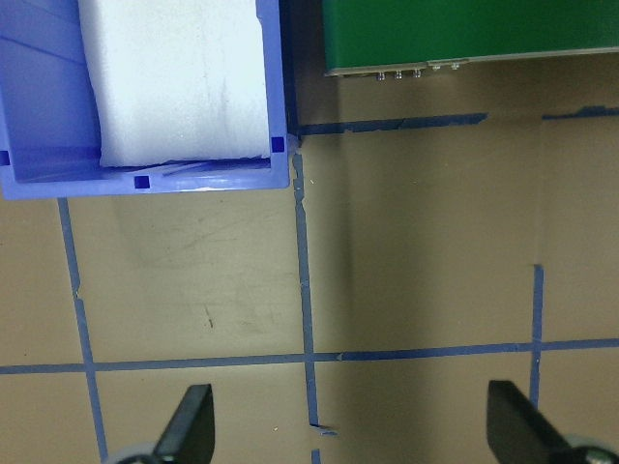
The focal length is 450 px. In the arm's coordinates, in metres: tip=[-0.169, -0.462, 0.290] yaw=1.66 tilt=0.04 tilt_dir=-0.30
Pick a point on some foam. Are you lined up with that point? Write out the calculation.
Foam: at (177, 65)
Where the gripper would land: (330, 245)
Gap right in the picture ≈ -0.133 m
Gap up in the picture ≈ 0.172 m
Picture right, in the arm's axes = (cos(yaw), sin(yaw)) = (cos(1.66), sin(1.66)) = (-0.089, 0.996)
Picture up, in the arm's axes = (-sin(yaw), cos(yaw)) = (-0.996, -0.089)
Move = gap right · picture right + gap up · picture up = -0.133 · (-0.089, 0.996) + 0.172 · (-0.996, -0.089) = (-0.159, -0.148) m
New position = tip + move = (-0.169, -0.462) + (-0.159, -0.148) = (-0.328, -0.610) m
Distance to move = √((-0.159)² + (-0.148)²) = 0.217 m
Lined up (within 0.02 m)? 0.217 ≥ 0.02, so no
